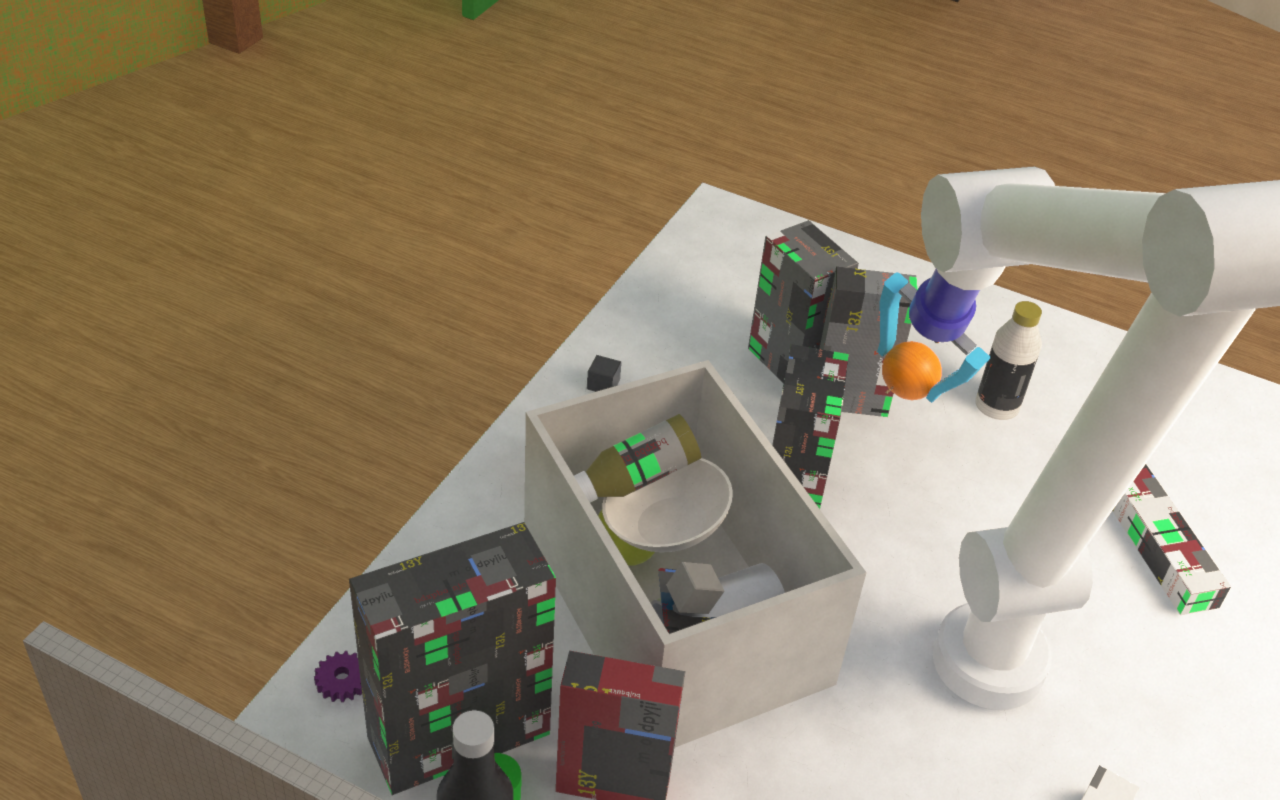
Prompt: What's the depth to the surface at 447,164? In m, please.
Response: 3.26 m

Prompt: In terms of distance to the camera, which is greater: the bottle seen at 1011,363 or the surface at 873,796?
Response: The bottle seen at 1011,363

Prompt: Can you estimate how far the block seen at 695,588 is from the box seen at 454,650? In m, please.
Response: 0.23 m

